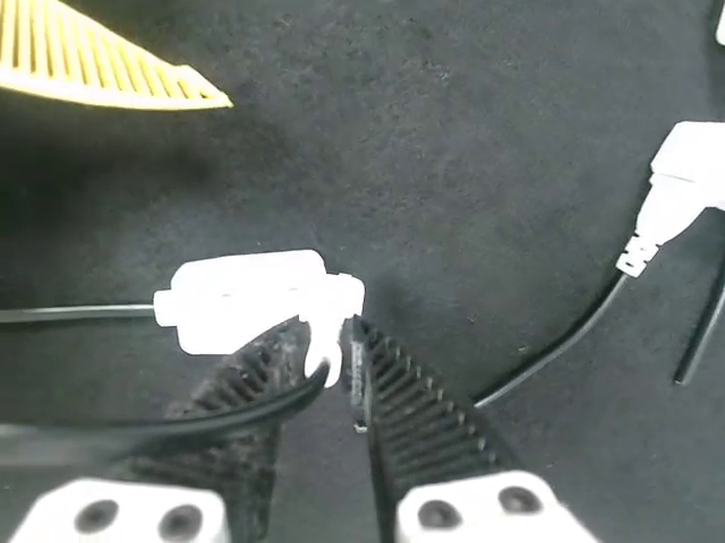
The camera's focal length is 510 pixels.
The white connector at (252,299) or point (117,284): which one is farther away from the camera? point (117,284)
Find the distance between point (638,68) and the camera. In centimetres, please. 18.8
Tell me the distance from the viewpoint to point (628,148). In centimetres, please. 19.4
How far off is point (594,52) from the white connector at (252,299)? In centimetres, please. 14.8
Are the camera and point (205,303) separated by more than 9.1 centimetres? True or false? True
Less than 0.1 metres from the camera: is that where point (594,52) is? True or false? False
